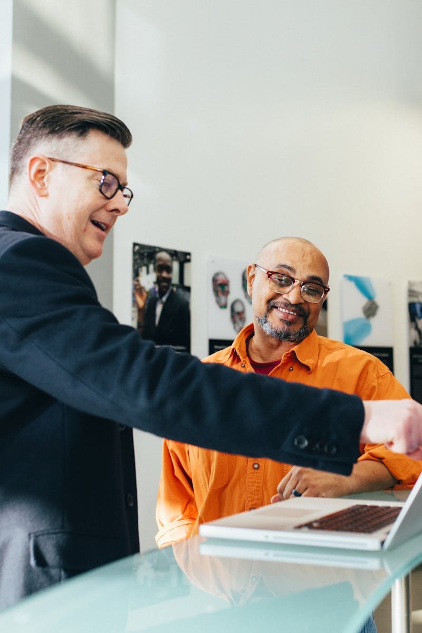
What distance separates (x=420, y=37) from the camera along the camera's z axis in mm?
6766

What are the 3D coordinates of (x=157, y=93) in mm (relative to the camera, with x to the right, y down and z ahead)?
(-343, -1445, 4688)

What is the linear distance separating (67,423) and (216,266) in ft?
11.7

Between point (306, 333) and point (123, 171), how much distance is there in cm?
137

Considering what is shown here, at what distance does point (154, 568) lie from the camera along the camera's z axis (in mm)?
1171

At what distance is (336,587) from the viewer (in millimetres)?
1036

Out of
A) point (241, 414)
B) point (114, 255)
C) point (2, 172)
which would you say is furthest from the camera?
point (114, 255)

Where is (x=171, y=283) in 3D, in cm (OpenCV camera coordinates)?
(-25, -21, 461)

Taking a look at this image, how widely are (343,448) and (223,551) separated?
275mm

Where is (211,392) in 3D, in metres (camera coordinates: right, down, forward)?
(0.00, 0.13, 1.25)

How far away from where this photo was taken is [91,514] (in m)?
1.39

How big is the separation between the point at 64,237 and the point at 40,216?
0.07 meters

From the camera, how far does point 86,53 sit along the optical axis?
425cm

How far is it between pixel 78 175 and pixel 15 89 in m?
2.35

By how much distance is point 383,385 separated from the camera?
265cm

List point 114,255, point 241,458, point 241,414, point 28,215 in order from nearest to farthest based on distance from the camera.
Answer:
point 241,414 < point 28,215 < point 241,458 < point 114,255

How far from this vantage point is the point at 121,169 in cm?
166

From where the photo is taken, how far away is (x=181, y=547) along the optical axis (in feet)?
4.40

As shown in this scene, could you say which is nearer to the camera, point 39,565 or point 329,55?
point 39,565

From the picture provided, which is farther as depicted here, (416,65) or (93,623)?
(416,65)

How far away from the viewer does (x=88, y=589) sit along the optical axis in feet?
3.42

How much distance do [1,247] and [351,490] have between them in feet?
4.36

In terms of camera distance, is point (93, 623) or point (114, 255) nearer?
point (93, 623)
